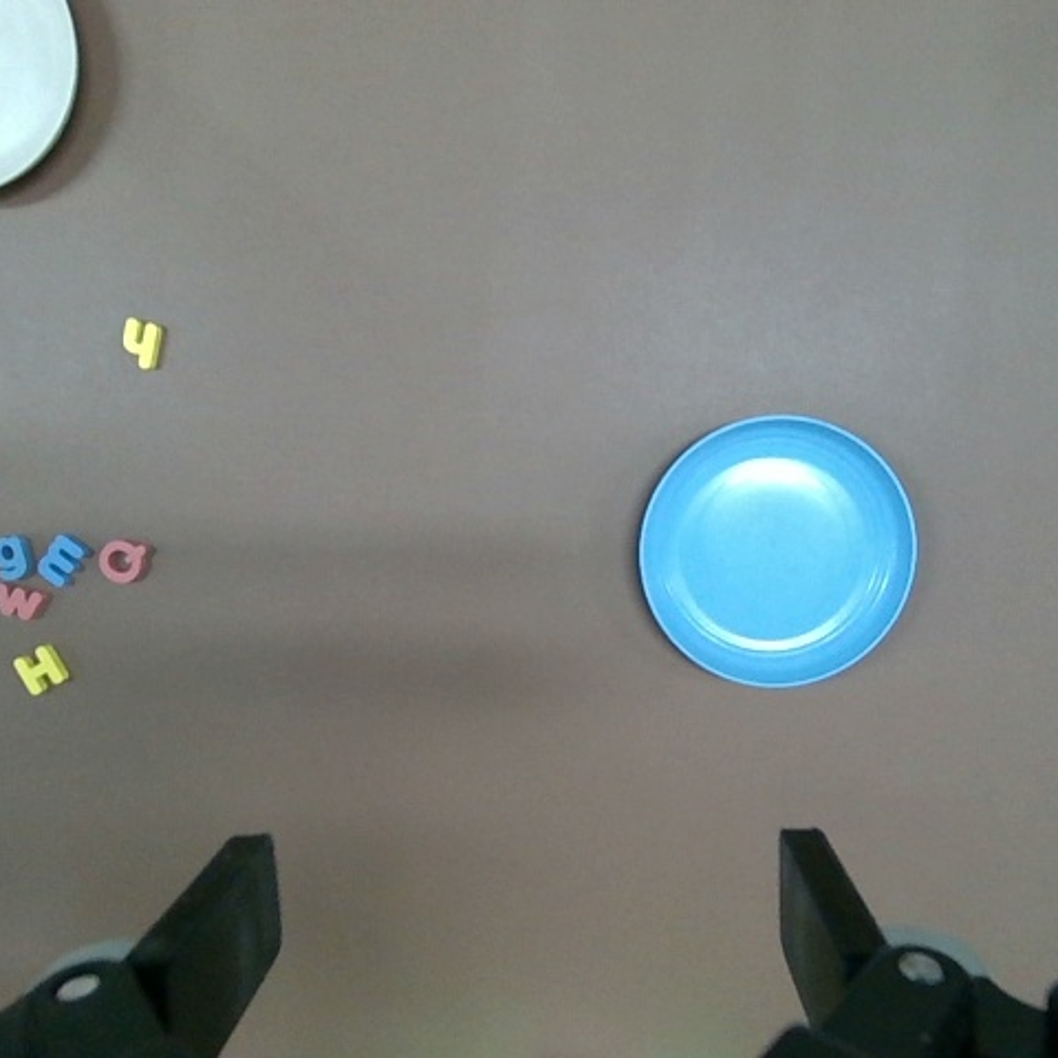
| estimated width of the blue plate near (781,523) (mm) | 196 |
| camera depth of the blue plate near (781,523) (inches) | 24.5 |
